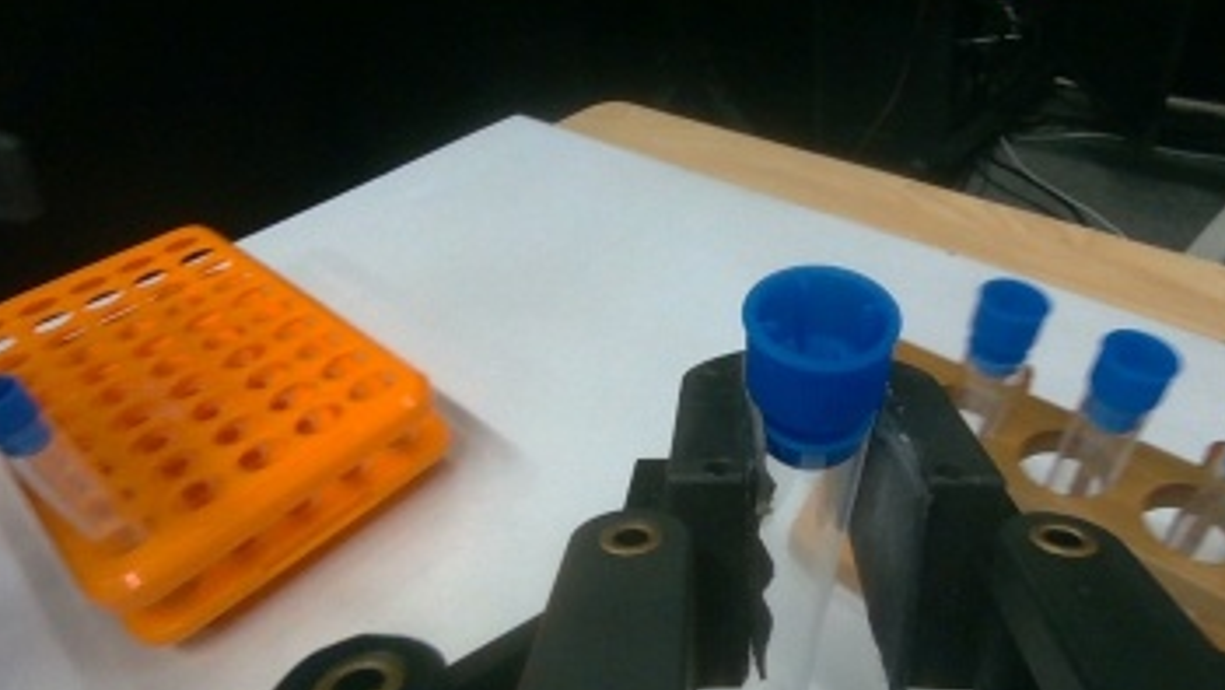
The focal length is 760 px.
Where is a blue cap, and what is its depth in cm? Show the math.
Location: (824, 320)
Edges: (820, 267), (820, 464)
Size in pixels = 464 - 267 = 197 px
Actual size: about 2.0 cm
Distance from the camera = focal length * actual size / size in pixels = 760 * 2.0 / 197 = 7.7 cm
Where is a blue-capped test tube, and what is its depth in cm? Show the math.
Location: (1013, 306)
Edges: (967, 349), (1024, 365)
Size in pixels = sqrt((1024 - 967)^2 + (365 - 349)^2) = 59 px
Actual size: about 1.3 cm
Distance from the camera = focal length * actual size / size in pixels = 760 * 1.3 / 59 = 16.7 cm
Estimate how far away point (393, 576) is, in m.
0.29
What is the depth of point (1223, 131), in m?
1.82
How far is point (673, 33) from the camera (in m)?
1.57
